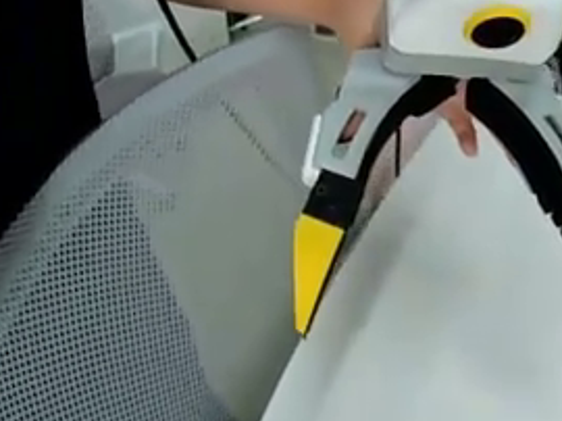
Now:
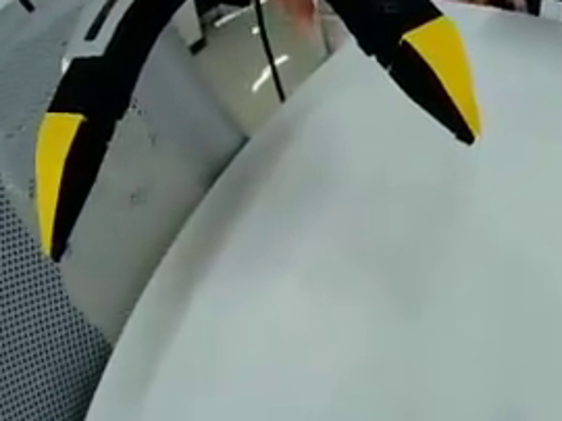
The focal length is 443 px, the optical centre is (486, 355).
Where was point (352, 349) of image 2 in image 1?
[497, 388]
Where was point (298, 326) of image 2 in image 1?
[456, 370]
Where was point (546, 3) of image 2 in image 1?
out of view
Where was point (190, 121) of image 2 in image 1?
hidden
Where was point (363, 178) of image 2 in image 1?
[485, 259]
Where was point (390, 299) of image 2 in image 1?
[518, 355]
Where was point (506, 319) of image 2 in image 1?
out of view
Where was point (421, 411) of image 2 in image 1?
out of view
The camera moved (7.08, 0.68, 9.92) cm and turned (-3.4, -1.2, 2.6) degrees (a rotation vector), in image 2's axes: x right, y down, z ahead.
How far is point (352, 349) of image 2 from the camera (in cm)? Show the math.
Same point in image 1: (497, 388)
Lens distortion: small
Corrected for the turn = (497, 388) rotated by (3.4, 1.2, -2.6) degrees = (507, 361)
Shift in x = 507 - 352 = 155 px
Pixels from centre = 507 - 486 = 21 px
Depth = (focal length * move right - pixels from centre * move ahead) / shift = (443 * 7.08 - 21 * 9.92) / 155 = (3136.44 - 208.32) / 155 = 2928.12 / 155 = 18.9 cm
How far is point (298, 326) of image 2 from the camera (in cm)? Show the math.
Same point in image 1: (456, 370)
Lens distortion: too large to triangulate
Estimated depth ≈ 18.6 cm
